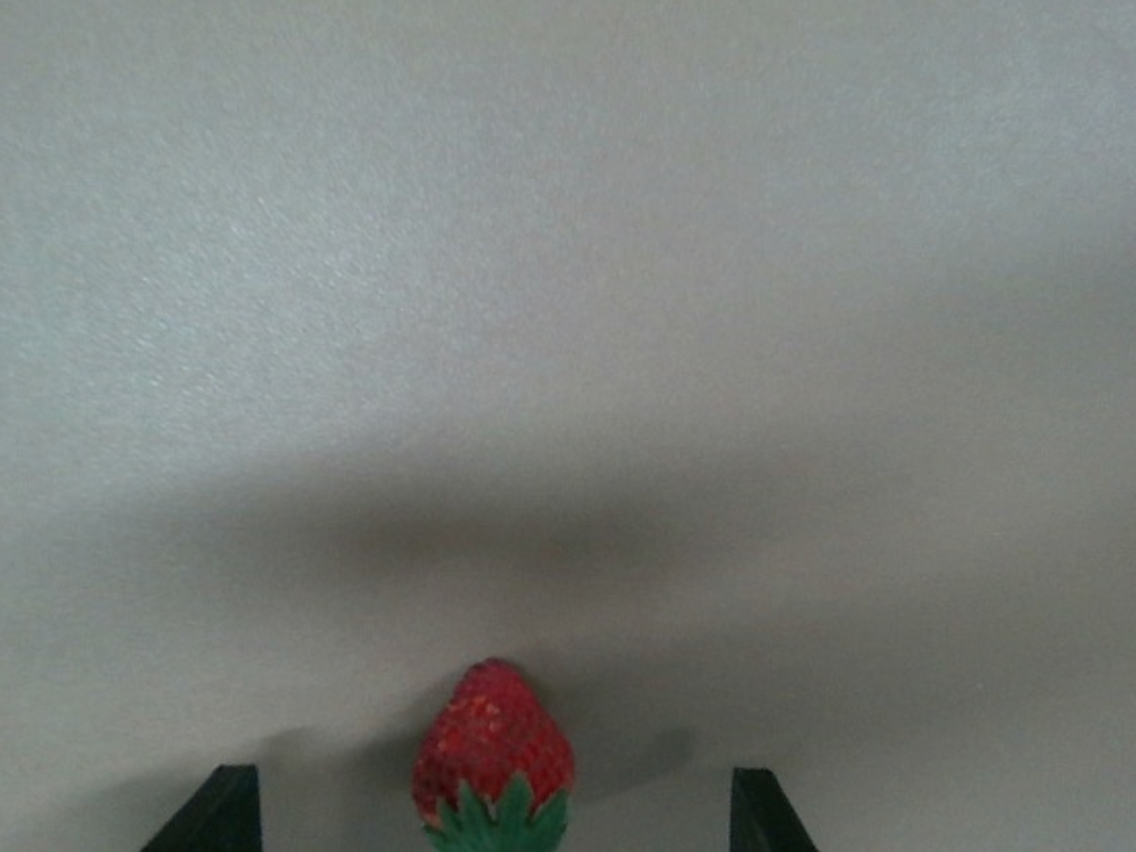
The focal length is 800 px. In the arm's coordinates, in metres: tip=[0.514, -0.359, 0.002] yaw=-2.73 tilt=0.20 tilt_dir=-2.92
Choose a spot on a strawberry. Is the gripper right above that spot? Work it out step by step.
Strawberry: pixel (492, 772)
Going straight down, the gripper lands at: (497, 785)
Offset right in the picture ≈ -0.004 m
Offset up in the picture ≈ 0.011 m
Picture right, in the arm's axes = (cos(yaw), sin(yaw)) = (cos(-2.73), sin(-2.73)) = (-0.916, -0.400)
Picture up, in the arm's axes = (-sin(yaw), cos(yaw)) = (0.400, -0.916)
Move = offset right × picture right + offset up × picture up = -0.004 × (-0.916, -0.400) + 0.011 × (0.400, -0.916) = (0.008, -0.008) m
New position = tip + move = (0.514, -0.359) + (0.008, -0.008) = (0.522, -0.367) m
Distance to move = √(0.008² + (-0.008)²) = 0.011 m
Lined up (within 0.02 m)? 0.011 < 0.02, so yes
